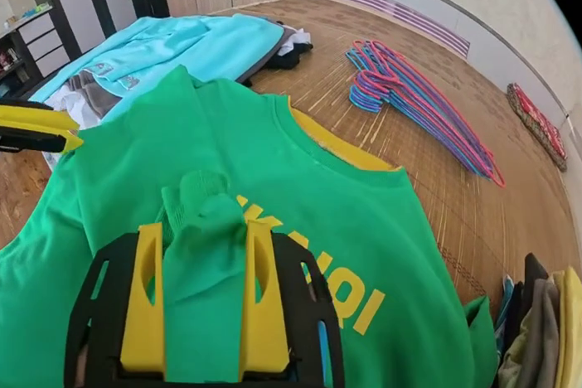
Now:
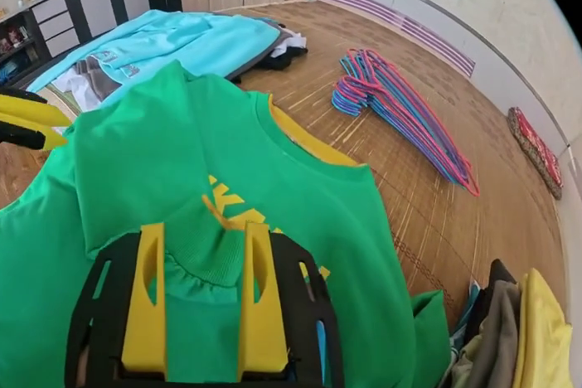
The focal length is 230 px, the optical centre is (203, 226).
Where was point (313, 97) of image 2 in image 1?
[330, 95]
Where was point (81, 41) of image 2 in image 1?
[72, 58]
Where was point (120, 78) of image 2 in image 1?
[119, 91]
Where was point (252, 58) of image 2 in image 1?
[260, 58]
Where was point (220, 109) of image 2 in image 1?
[238, 117]
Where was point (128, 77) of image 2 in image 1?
[128, 89]
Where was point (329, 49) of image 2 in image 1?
[332, 43]
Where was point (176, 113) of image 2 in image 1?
[189, 125]
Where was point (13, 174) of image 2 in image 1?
[15, 199]
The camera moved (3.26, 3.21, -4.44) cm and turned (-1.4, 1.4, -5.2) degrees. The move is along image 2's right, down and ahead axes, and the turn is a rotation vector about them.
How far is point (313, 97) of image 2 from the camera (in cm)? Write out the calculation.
Match in image 1: (330, 95)
Lens distortion: too large to triangulate
Depth ≈ 44.5 cm
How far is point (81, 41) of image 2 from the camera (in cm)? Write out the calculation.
Match in image 1: (72, 58)
Lens distortion: too large to triangulate
Depth ≈ 210.9 cm
